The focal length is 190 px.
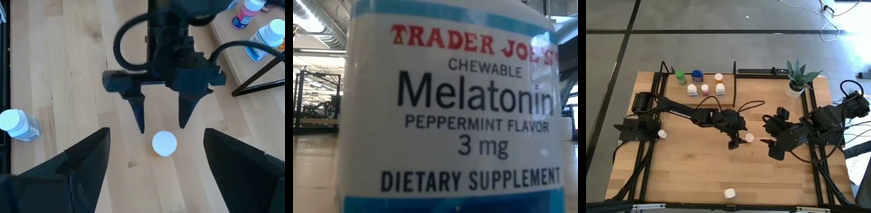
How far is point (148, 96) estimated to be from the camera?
0.46 meters

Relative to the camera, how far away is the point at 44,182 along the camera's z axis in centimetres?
4.7

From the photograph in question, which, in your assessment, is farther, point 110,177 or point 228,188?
point 110,177

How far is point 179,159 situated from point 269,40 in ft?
1.01

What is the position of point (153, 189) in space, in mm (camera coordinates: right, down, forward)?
(21, 169, 388)

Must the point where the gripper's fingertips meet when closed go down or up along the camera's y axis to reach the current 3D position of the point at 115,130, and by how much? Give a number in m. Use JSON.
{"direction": "down", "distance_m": 0.036}

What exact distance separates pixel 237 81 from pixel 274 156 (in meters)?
0.18

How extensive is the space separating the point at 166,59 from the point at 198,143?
25.1 cm

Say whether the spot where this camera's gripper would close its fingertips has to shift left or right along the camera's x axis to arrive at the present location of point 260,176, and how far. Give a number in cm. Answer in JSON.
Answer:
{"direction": "right", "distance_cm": 3.2}

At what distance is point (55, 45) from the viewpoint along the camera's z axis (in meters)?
0.49

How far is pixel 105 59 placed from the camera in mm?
483

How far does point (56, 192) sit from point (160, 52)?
219 millimetres

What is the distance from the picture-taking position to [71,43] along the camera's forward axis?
494 mm

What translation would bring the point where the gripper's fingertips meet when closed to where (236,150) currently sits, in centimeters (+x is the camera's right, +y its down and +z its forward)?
(3.0, -0.1, -3.2)

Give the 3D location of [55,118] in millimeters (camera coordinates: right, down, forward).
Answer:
(-198, 26, 426)

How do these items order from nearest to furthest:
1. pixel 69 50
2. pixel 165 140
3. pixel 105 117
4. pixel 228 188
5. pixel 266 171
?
pixel 266 171
pixel 228 188
pixel 165 140
pixel 105 117
pixel 69 50

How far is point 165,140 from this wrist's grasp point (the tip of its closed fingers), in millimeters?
259

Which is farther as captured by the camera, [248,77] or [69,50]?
[69,50]

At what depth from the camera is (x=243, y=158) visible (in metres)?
0.07

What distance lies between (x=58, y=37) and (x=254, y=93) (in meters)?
0.52

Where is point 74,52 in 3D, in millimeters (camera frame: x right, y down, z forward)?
(-175, -140, 486)

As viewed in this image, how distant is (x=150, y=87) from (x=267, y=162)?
0.40 m

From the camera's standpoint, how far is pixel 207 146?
0.338 feet

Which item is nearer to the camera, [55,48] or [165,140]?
[165,140]

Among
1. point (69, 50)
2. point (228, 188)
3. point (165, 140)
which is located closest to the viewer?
point (228, 188)

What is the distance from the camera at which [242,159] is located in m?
0.07

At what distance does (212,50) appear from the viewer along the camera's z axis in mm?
506
